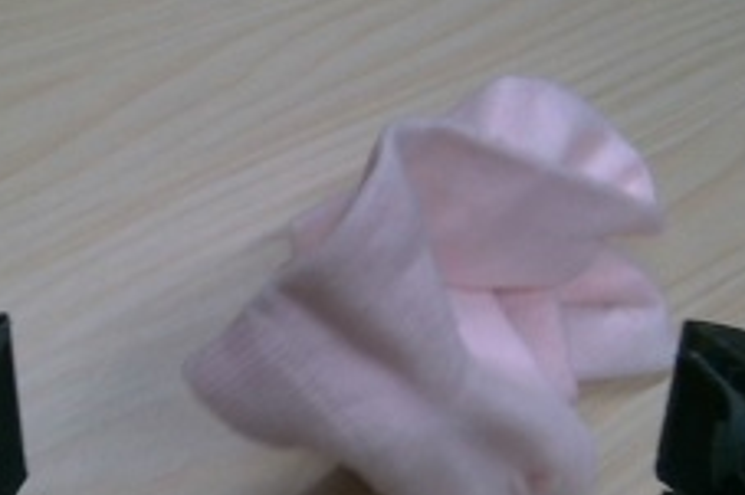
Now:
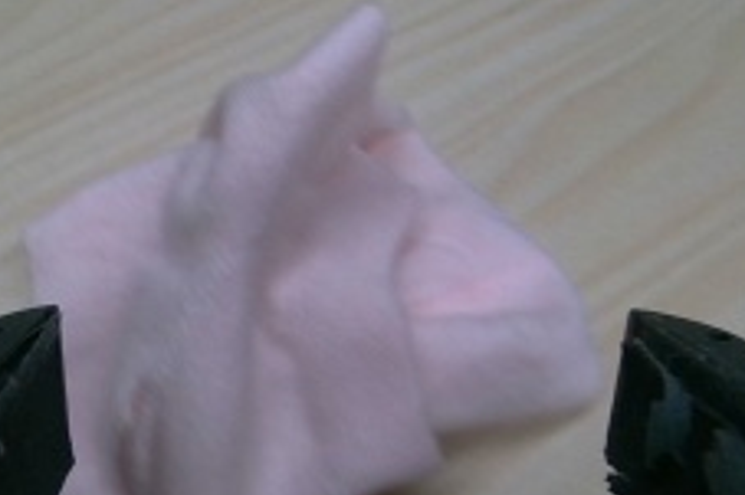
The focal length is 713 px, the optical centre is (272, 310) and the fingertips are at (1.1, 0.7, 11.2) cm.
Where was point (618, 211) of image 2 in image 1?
[681, 242]
